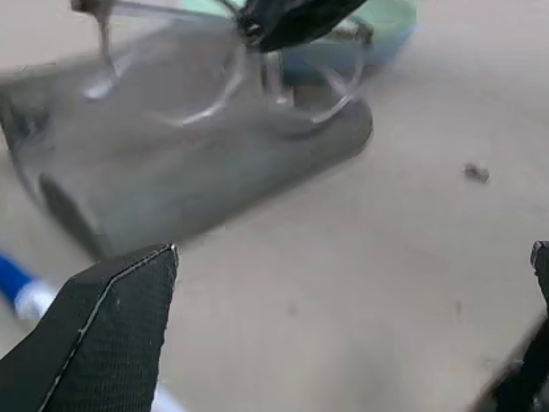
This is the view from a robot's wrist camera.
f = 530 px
**Question:** From this vantage point, how far off is the spot at <114, 325>? A rough figure will do.
**Answer:** 7 cm

**Question:** From the camera's point of view, which is nearer: the spot at <443, 252> or the spot at <450, 192>?
**Answer:** The spot at <443, 252>

**Question:** Camera distance of the spot at <543, 221>? A rough figure will do.
**Answer:** 23 cm

**Question:** Along the viewing direction, how far away is the spot at <462, 229>? A rough figure will do.
**Answer:** 23 cm

**Question:** How far is the spot at <443, 252> located from the spot at <114, 325>? A rough figure will do.
**Answer:** 17 cm

**Question:** Quick sanity check: the spot at <65, 404> more than 10 cm out from the camera?
**Answer:** No

**Question:** depth from camera for the spot at <253, 378>
A rough figure will do.
**Answer:** 16 cm

**Question:** Distance between the spot at <253, 378> and the spot at <450, 192> please
A rough figure will do.
**Answer:** 14 cm

